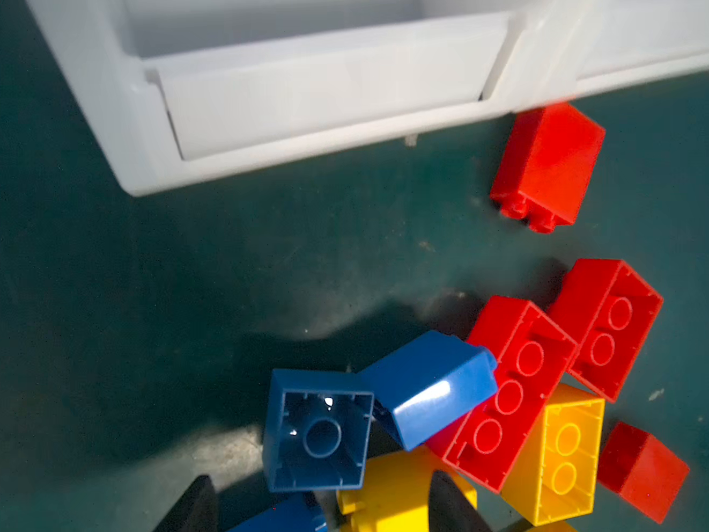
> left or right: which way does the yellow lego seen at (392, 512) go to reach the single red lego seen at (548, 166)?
Right
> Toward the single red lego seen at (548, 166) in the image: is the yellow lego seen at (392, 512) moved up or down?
Up
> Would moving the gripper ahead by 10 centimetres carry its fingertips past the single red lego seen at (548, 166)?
Yes
